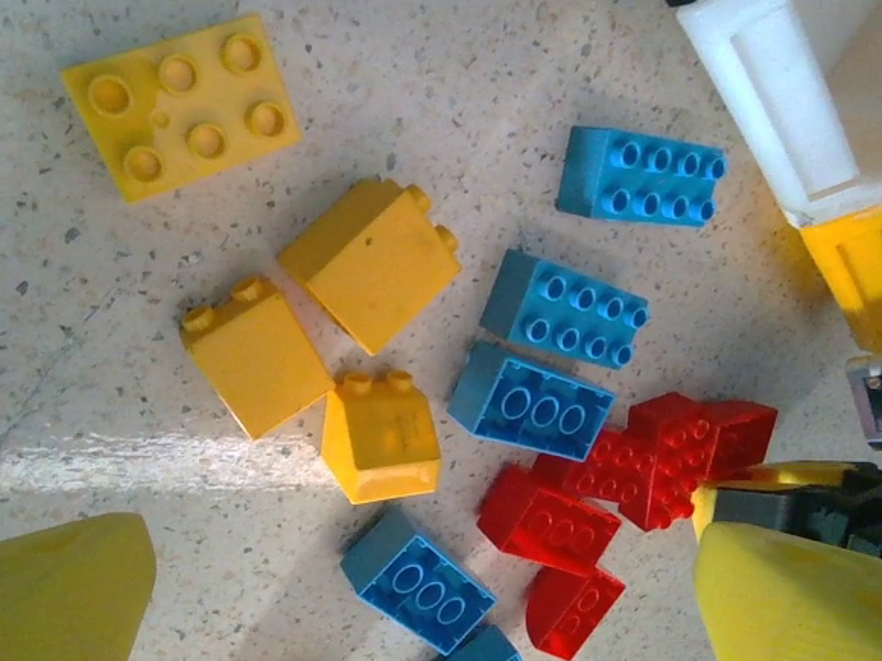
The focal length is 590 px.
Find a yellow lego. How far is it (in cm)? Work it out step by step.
Position in the image: (178, 110)
Opposite edges: (93, 137), (279, 75)
Apparent span = √((279 - 93)² + (137 - 75)²) = 196 px
Actual span ≈ 4.7 cm
Depth = focal length × actual span / apparent span = 590 × 4.7 / 196 = 14.1 cm
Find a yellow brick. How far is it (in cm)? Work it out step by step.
Position in the image: (250, 345)
Opposite edges: (223, 304), (292, 415)
Apparent span = √((292 - 223)² + (415 - 304)²) = 131 px
Actual span ≈ 4.0 cm
Depth = focal length × actual span / apparent span = 590 × 4.0 / 131 = 18.0 cm
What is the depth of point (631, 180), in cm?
21.5
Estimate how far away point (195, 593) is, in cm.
20.9
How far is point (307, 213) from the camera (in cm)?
18.4
